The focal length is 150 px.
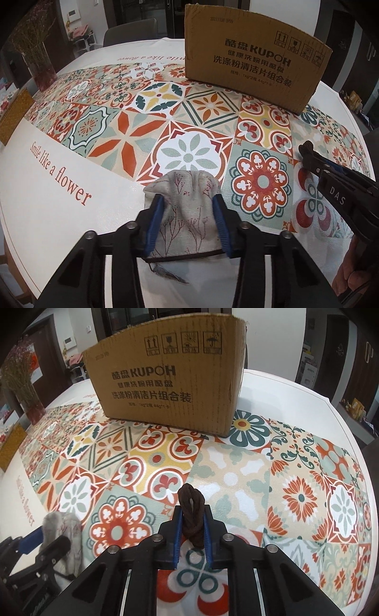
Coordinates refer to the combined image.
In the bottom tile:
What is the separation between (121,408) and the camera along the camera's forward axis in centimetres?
20.3

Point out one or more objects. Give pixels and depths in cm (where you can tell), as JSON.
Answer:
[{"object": "looped dark brown cord", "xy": [192, 498]}, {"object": "brown cardboard box", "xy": [170, 384], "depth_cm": 14.2}]

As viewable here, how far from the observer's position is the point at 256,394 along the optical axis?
0.874 ft

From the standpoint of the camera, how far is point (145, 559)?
5.9 cm

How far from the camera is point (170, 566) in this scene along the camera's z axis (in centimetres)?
6.4

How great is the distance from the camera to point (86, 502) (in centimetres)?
14.6

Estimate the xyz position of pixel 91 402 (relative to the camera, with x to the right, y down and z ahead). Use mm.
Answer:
(-290, -198, 316)

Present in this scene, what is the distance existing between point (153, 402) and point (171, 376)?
0.052 metres

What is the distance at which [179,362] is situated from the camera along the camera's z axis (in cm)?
11.5

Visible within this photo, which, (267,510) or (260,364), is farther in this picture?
(260,364)

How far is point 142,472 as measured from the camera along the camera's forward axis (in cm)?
16.5

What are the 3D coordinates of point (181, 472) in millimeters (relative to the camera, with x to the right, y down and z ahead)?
(-11, 2, 161)

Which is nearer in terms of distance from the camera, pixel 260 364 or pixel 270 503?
pixel 270 503

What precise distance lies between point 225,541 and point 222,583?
0.061m

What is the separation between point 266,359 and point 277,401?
3.376 ft

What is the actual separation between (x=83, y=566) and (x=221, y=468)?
195 mm

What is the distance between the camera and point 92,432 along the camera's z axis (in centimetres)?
22.7

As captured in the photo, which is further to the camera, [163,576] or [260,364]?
[260,364]
